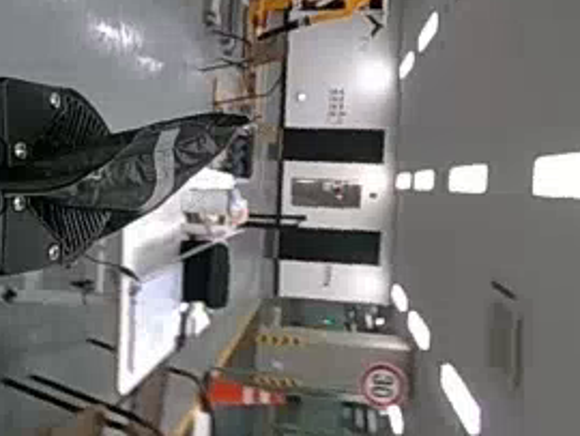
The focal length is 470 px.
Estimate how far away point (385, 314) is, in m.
9.212
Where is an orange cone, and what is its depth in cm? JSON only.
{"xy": [230, 394], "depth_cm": 456.4}
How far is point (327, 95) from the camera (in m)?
9.325
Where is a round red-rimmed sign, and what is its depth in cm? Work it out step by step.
Pixel: (383, 387)
Edge pixels: (361, 385), (404, 385)
Apparent span = 404 - 361 = 43 px
True span ≈ 44.2 cm
Distance = focal length × true span / apparent span = 470 × 44.2 / 43 = 483.1 cm
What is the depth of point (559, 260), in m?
2.990
